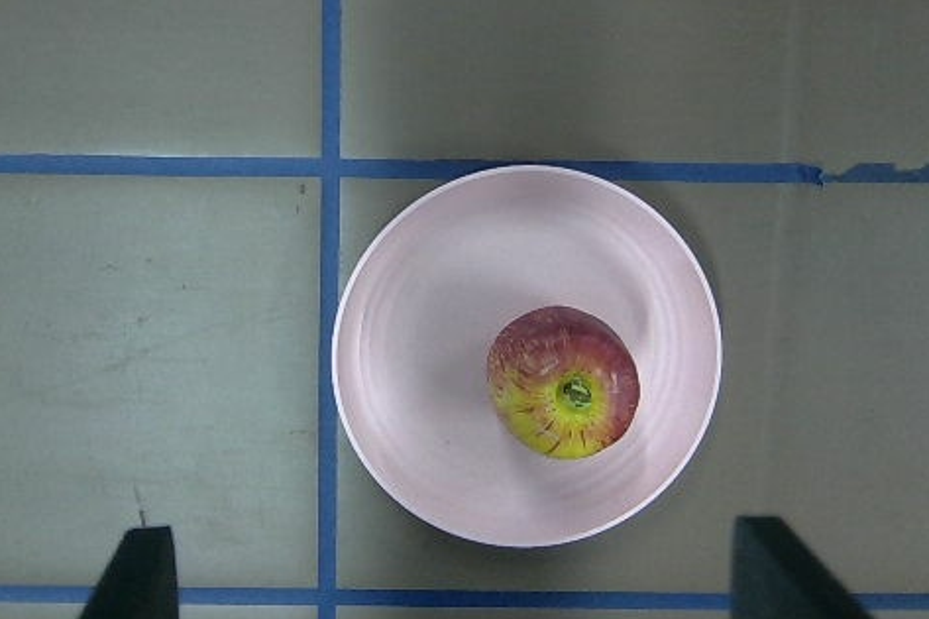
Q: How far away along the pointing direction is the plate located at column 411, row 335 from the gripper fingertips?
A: 32 centimeters.
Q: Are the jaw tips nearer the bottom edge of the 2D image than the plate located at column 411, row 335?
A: Yes.
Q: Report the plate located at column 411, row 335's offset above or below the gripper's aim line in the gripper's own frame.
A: Down 4 centimeters.
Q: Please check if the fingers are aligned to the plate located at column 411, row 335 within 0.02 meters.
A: No.
